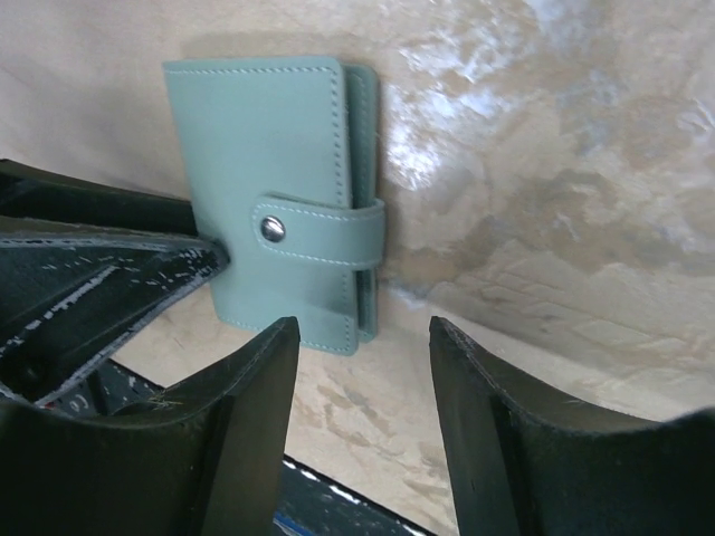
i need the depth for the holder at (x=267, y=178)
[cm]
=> About 14.7 centimetres from the camera.
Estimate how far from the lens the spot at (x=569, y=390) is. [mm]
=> Around 152 millimetres.
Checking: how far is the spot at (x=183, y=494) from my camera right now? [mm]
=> I'd say 61 millimetres.
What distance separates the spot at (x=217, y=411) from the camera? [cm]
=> Estimated at 7.3 centimetres.
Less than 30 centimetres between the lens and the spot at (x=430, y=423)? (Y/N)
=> Y.
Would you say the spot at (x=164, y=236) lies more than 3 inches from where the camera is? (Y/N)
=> Y.
